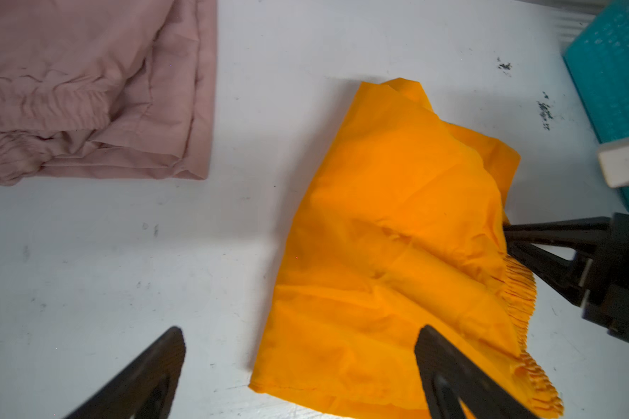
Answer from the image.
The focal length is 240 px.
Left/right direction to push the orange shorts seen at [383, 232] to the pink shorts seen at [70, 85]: left.
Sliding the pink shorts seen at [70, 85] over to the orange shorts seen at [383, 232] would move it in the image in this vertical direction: down.
